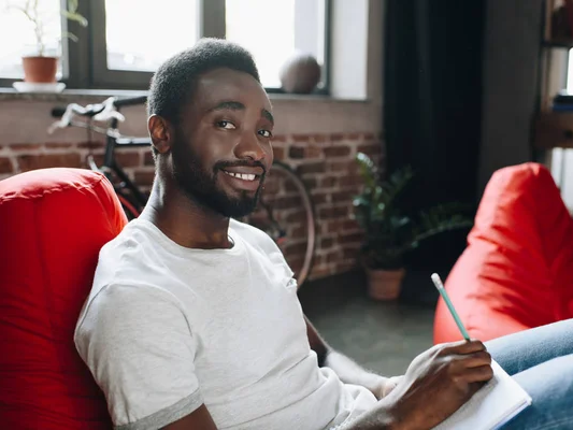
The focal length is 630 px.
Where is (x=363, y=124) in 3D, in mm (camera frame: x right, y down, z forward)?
(456, -536, 3730)

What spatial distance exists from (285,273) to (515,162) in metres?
3.16

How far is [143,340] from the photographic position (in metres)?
0.82

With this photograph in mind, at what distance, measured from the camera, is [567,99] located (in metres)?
3.60

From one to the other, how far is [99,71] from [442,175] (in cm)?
210

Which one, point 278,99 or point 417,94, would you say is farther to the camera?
point 417,94

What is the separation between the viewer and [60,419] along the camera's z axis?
96 cm

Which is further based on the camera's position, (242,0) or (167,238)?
(242,0)

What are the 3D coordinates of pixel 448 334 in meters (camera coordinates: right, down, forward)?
(0.47, 0.35, 1.83)

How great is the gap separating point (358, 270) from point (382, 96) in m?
1.06

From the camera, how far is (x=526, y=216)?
7.06 ft

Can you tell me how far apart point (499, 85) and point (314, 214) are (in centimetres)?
159

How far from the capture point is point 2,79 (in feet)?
8.29

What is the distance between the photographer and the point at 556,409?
2.88ft

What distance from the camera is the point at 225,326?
952 millimetres

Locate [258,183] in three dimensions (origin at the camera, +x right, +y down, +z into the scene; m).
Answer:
(-0.05, -0.05, 1.08)

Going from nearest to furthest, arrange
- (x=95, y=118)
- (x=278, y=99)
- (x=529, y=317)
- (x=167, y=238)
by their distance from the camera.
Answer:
(x=167, y=238), (x=529, y=317), (x=95, y=118), (x=278, y=99)

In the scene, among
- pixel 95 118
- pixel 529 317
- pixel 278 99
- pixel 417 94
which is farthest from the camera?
pixel 417 94

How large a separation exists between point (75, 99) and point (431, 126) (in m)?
2.09

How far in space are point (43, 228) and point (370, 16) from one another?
119 inches

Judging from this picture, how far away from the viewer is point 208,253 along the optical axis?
40.2 inches

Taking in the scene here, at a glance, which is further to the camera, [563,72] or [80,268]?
[563,72]

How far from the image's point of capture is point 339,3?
374 cm
